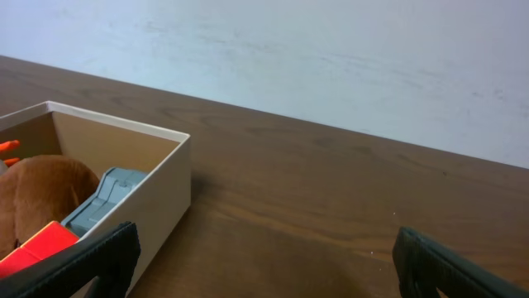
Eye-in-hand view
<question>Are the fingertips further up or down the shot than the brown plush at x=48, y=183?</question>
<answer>Down.</answer>
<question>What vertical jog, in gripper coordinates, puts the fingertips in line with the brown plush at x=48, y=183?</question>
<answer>Down 4.9 centimeters.</answer>
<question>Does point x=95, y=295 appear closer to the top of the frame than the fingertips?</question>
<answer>No.</answer>
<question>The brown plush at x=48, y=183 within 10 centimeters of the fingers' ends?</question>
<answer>No.</answer>
